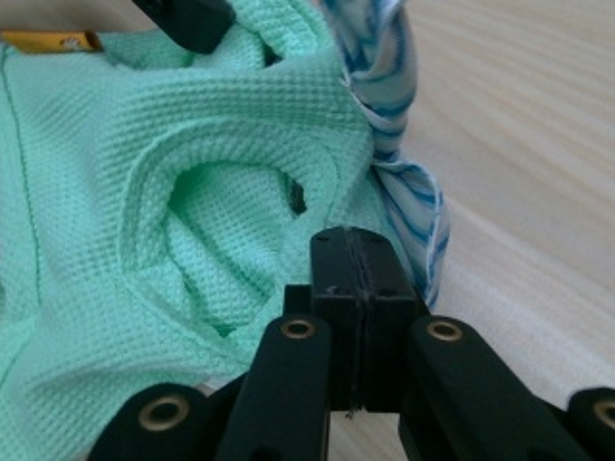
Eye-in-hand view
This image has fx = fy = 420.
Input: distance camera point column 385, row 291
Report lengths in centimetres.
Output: 7.3
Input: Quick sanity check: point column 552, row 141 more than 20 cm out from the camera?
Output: nope
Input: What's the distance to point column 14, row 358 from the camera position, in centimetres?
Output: 10.4
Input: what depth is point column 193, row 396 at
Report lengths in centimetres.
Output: 5.6
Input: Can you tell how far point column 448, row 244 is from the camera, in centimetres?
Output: 13.7
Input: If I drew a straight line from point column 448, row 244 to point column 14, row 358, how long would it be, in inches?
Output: 5.0
